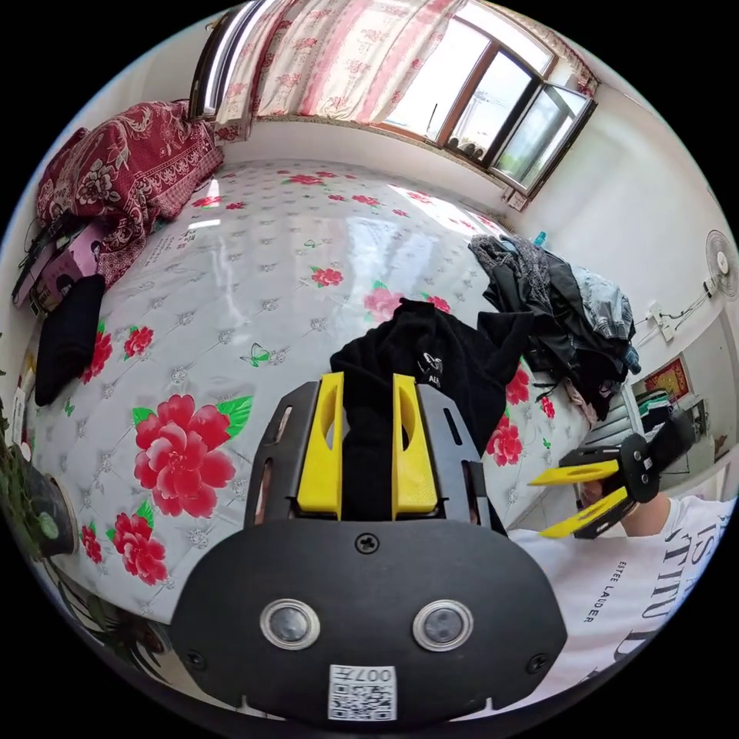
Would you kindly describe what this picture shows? A fisheye view shows a gripper with yellow fingers at a black garment on a flower-patterned surface, with piles of fabric, a curtained window and a person in a white shirt holding another gripper.
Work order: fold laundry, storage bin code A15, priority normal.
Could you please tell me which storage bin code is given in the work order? Bin code A15.
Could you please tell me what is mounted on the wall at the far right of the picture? It is a white fan.
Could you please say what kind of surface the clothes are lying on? They are lying on a broad, glossy, pale surface printed with red flowers and a quilted pattern.
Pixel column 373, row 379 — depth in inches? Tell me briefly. 13.9 inches from the camera.
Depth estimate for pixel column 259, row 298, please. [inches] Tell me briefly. 17.0 inches, roughly.
